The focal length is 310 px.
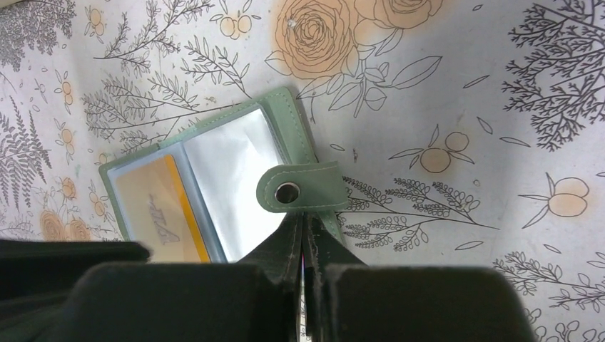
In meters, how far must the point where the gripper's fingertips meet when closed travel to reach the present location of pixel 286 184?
0.021

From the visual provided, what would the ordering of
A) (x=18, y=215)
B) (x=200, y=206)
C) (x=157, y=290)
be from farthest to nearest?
1. (x=18, y=215)
2. (x=200, y=206)
3. (x=157, y=290)

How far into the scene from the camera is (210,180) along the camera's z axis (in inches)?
7.09

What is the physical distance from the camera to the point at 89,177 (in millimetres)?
232

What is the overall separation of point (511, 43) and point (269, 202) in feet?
0.361

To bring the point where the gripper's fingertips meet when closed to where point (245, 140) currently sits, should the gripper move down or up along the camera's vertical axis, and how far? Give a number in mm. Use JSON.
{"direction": "up", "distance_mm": 36}

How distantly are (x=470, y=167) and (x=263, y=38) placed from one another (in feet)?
0.360

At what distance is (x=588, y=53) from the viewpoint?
0.100m

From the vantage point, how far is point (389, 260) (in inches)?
5.68

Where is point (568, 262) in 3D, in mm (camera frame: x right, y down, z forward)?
(99, 33, 114)

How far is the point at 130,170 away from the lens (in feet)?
0.685

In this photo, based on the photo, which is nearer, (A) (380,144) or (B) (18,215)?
(A) (380,144)

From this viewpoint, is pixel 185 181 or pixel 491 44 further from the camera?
pixel 185 181

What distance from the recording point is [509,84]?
11.1cm

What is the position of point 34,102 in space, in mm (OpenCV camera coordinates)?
(-216, -57, 243)

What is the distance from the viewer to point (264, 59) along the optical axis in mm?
151

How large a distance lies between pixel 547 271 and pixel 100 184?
0.271 meters

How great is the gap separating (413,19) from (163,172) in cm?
16.3

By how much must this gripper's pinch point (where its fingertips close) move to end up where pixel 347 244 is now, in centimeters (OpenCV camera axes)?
(2.2, 1.6, 0.2)

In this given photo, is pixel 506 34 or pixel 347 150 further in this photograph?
pixel 347 150

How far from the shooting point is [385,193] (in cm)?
13.9

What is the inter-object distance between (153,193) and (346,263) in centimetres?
16.7

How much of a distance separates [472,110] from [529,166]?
29mm

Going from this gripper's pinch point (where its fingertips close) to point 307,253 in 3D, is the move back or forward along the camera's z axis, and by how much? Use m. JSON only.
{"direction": "back", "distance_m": 0.061}

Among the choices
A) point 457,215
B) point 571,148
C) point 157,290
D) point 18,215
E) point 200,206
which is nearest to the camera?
point 157,290

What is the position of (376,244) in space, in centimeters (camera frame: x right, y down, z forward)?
(3.3, 3.3, 14.5)

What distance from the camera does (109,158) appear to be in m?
0.217
